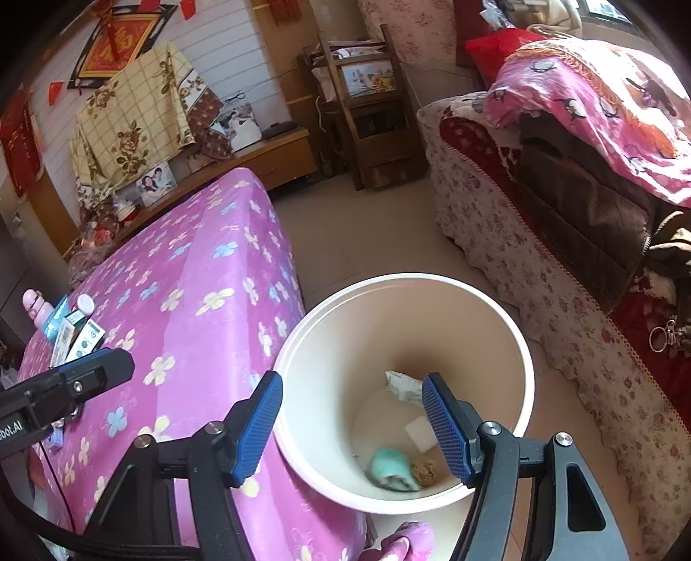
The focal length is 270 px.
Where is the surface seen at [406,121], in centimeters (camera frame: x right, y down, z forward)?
(30.0, -96.9, 114.0)

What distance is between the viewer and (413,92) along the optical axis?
1040mm

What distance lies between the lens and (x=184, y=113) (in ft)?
3.012

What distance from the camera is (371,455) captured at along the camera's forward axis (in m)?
0.387

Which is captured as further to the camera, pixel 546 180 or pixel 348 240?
pixel 348 240

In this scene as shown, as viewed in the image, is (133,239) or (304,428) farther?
(133,239)

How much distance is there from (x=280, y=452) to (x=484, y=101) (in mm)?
592

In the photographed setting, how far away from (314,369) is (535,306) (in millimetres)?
495

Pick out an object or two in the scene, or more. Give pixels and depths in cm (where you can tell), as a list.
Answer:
- pink bottle [37,309]
- cream round bin [523,345]: 21.6 cm
- green towel [389,468]: 32.7 cm
- beige crumpled wad [426,468]

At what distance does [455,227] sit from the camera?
2.523 ft

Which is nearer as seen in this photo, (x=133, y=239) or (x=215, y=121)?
(x=133, y=239)

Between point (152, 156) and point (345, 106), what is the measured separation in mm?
1166

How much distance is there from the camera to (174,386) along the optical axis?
183mm

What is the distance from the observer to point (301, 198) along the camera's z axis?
1.473 meters

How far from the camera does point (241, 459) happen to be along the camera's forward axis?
0.065m

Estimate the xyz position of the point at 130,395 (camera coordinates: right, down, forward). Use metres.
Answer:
(-0.220, 0.092, 0.187)

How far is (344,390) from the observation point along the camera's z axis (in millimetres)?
406

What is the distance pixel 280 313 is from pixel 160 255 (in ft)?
0.891
